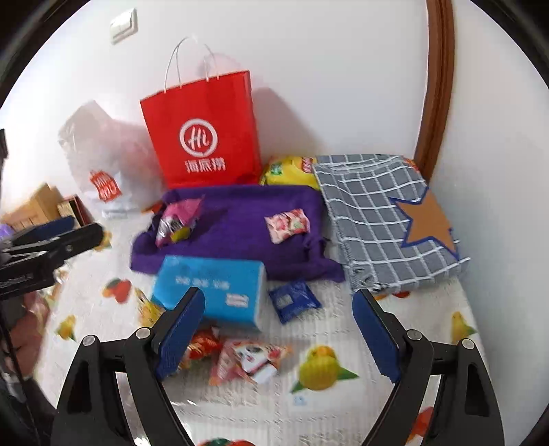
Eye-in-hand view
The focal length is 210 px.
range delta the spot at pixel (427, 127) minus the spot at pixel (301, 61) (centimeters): 6
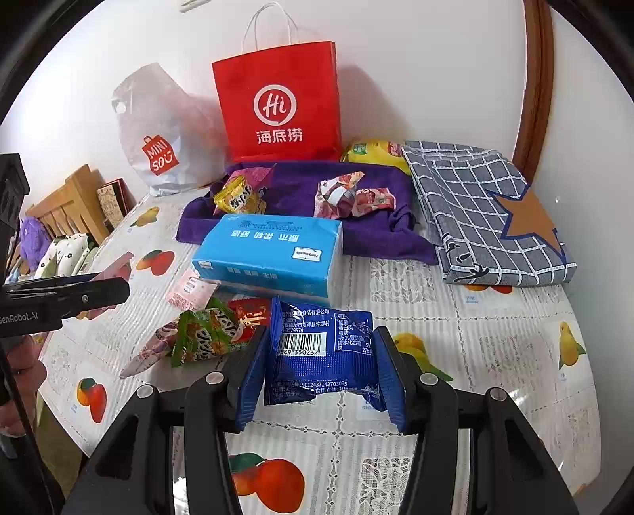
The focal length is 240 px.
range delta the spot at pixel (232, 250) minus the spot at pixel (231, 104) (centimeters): -12
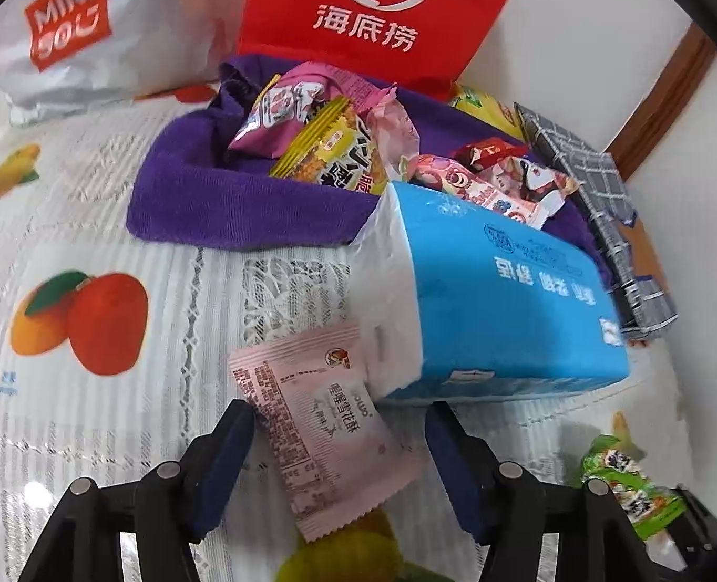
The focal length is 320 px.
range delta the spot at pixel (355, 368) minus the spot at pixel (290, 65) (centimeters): -12
